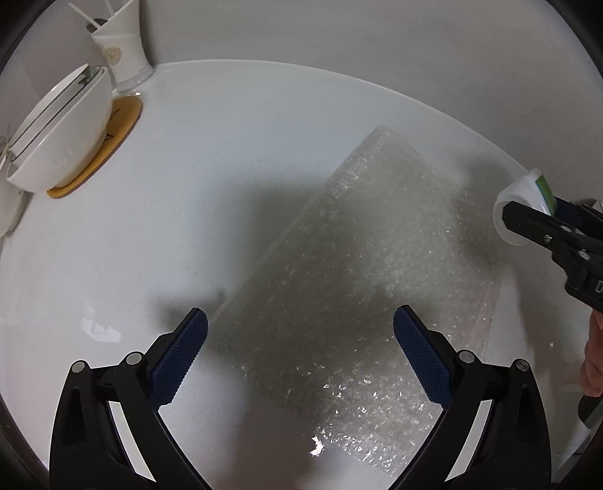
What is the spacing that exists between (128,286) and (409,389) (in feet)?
0.712

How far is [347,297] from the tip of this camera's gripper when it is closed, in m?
0.035

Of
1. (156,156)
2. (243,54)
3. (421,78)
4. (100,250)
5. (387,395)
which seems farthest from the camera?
(243,54)

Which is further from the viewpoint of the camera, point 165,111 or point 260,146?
point 165,111

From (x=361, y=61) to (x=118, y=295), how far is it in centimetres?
37.3

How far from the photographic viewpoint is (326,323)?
14.0 cm

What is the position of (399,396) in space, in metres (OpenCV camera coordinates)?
(0.068, 0.100, 0.122)

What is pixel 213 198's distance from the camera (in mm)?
170

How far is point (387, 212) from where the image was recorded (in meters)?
0.172

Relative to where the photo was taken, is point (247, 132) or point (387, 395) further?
point (247, 132)

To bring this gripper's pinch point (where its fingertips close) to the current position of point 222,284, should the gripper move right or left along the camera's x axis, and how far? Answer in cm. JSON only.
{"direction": "left", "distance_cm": 5.0}

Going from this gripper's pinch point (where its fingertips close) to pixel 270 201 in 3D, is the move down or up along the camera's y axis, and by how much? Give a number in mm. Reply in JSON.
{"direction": "up", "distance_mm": 69}

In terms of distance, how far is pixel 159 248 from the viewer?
15.3 cm

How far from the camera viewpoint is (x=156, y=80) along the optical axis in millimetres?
254

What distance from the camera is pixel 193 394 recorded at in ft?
0.386

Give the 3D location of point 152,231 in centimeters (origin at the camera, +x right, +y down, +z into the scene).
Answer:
(-11.6, -1.3, 15.7)

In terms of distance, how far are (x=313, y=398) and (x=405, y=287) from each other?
97mm

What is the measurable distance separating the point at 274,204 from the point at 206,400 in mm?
147

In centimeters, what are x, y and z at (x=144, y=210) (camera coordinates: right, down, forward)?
(-13.2, -3.2, 16.4)

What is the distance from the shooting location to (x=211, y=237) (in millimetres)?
158

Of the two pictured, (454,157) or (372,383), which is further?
(454,157)

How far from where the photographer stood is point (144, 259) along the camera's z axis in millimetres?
149

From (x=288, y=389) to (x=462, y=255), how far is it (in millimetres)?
171

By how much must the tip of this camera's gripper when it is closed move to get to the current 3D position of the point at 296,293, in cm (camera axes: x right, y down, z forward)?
(-0.2, -0.6, 1.6)

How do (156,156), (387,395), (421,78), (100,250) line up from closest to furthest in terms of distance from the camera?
(387,395) < (100,250) < (156,156) < (421,78)

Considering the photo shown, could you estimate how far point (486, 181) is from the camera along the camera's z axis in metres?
0.199

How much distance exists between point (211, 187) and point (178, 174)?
1.61 inches
